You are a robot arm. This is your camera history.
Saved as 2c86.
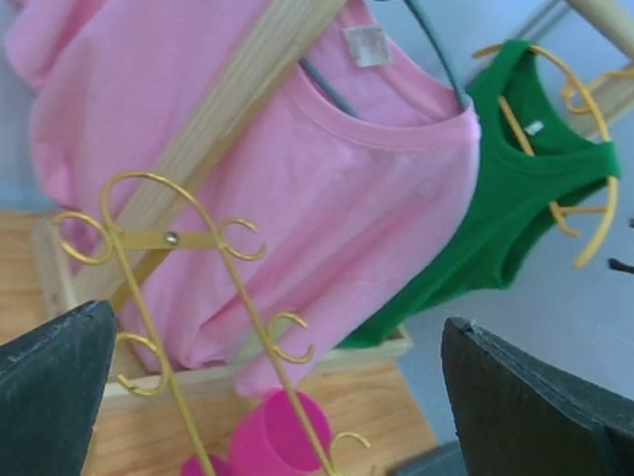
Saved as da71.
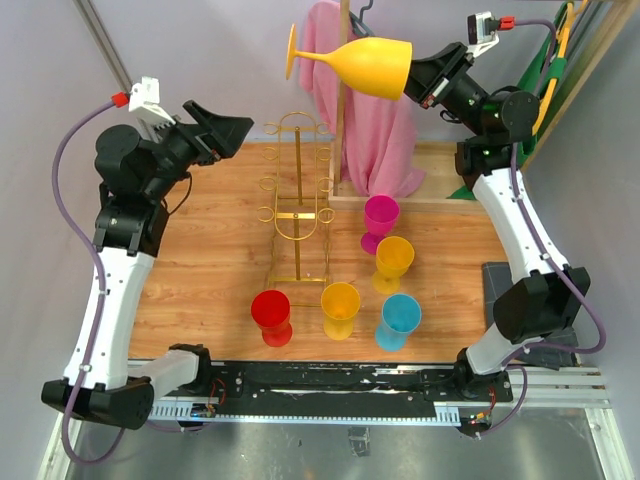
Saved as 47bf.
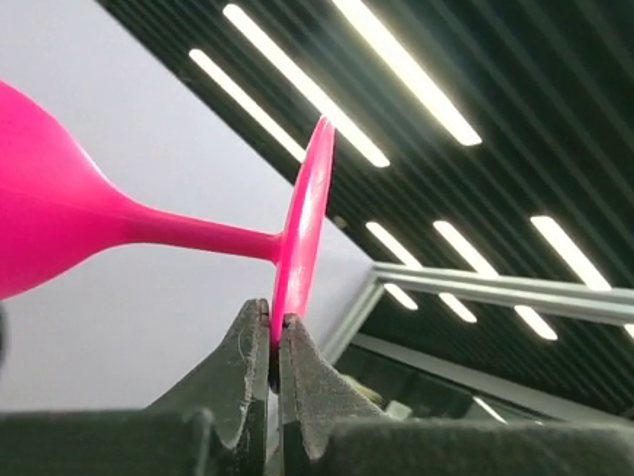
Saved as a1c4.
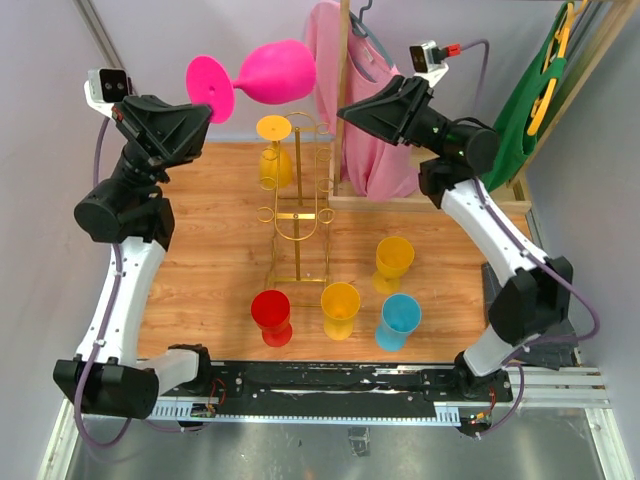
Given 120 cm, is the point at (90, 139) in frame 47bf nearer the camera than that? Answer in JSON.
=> {"answer": true}
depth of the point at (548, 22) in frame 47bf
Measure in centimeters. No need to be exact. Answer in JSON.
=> {"answer_cm": 185}
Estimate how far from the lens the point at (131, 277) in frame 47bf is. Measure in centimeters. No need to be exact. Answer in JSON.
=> {"answer_cm": 84}
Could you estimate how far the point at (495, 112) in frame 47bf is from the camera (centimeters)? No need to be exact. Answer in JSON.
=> {"answer_cm": 240}
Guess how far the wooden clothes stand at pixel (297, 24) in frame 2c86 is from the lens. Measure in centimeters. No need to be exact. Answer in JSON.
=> {"answer_cm": 39}
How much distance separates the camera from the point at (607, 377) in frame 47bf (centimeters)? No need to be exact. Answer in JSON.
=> {"answer_cm": 415}
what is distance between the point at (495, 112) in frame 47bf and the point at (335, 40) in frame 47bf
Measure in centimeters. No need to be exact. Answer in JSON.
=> {"answer_cm": 78}
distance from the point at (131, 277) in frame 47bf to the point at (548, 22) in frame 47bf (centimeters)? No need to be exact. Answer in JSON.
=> {"answer_cm": 161}
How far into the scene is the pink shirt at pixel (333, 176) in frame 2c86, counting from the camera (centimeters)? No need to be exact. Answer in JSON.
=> {"answer_cm": 47}
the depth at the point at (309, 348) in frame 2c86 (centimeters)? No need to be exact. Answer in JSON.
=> {"answer_cm": 51}
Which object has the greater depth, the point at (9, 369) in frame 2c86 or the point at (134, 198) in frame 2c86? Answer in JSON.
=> {"answer": "point at (134, 198) in frame 2c86"}
